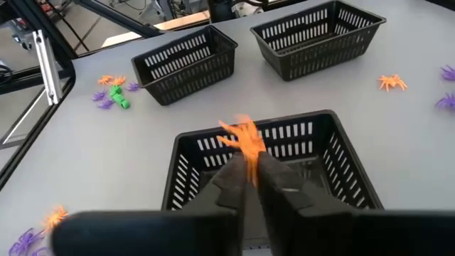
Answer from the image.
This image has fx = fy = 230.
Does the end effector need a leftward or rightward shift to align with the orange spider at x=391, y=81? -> right
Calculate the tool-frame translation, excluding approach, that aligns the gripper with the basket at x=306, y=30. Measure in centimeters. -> right: 12.5 cm, then up: 7.2 cm
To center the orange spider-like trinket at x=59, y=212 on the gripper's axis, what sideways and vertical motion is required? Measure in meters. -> left: 0.202 m, then down: 0.128 m
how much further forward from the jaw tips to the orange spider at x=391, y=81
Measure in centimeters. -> 19.6 cm
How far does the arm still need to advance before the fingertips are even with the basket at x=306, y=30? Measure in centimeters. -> 33.0 cm
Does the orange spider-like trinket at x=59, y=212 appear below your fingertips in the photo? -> yes
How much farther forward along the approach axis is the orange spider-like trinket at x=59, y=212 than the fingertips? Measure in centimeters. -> 11.4 cm
